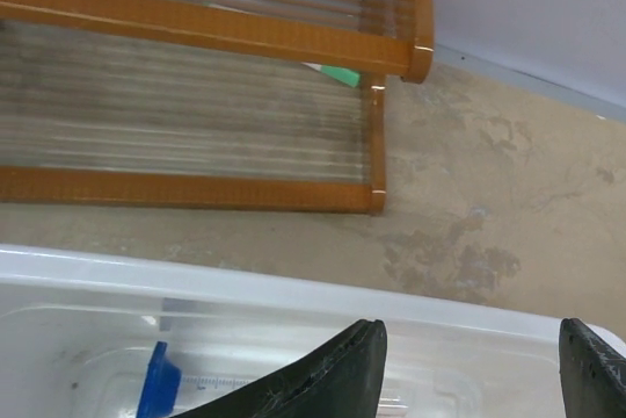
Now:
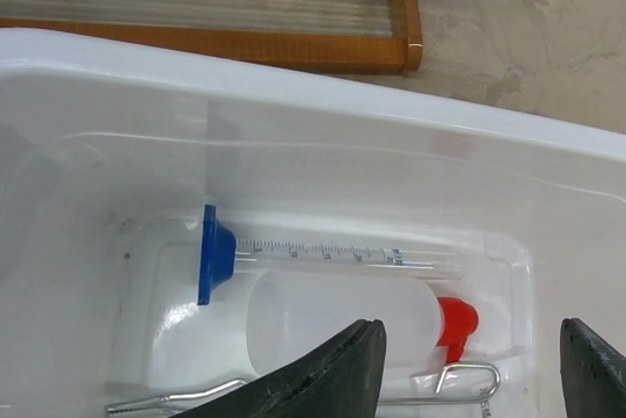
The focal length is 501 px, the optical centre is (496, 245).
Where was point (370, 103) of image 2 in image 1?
[291, 298]
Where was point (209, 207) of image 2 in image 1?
[160, 344]
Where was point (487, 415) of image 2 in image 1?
out of view
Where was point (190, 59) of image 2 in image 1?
[127, 264]
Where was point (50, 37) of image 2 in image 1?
[1, 251]
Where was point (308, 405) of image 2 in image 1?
on the gripper
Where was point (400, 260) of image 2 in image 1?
hidden
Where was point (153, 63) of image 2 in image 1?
[92, 268]
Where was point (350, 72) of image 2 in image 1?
[318, 212]
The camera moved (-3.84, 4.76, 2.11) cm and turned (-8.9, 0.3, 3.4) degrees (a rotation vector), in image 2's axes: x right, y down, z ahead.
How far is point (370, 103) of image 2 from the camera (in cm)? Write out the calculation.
In image 1: (291, 298)
Lens distortion: small
With the camera's turn undone = (291, 298) rotated by (8.9, -0.3, -3.4) degrees = (290, 232)
Disparity in y = 232 − 103 = 129 px
Pixels from centre = 232 − 245 = -13 px
Depth = (focal length × move down − pixels from centre × move ahead) ÷ disparity = (501 × 4.76 − (-13) × 2.11) ÷ 129 = (2384.76 − (-27.43)) ÷ 129 = 2412.19 ÷ 129 = 18.7 cm
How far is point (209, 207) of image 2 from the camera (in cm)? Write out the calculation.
In image 1: (160, 344)
Lens distortion: small
With the camera's turn undone = (160, 344) rotated by (8.9, -0.3, -3.4) degrees = (167, 285)
Disparity in y = 285 − 207 = 78 px
Pixels from centre = 285 − 245 = 40 px
Depth = (focal length × move down − pixels from centre × move ahead) ÷ disparity = (501 × 4.76 − 40 × 2.11) ÷ 78 = (2384.76 − 84.4) ÷ 78 = 2300.36 ÷ 78 = 29.5 cm
